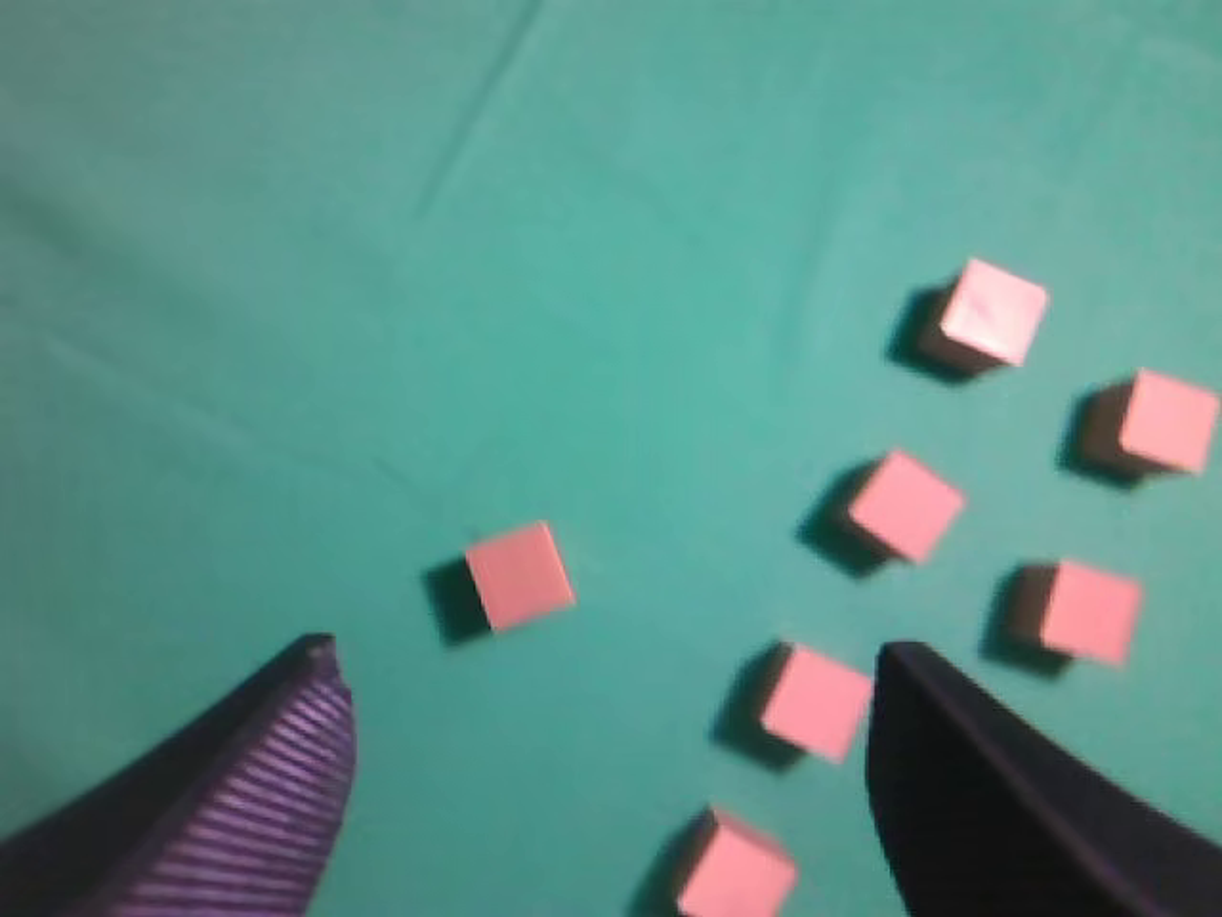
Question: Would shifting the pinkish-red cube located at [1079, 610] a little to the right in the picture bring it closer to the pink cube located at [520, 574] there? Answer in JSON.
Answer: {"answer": "no"}

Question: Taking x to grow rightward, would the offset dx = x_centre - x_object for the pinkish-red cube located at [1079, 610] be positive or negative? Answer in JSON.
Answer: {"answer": "negative"}

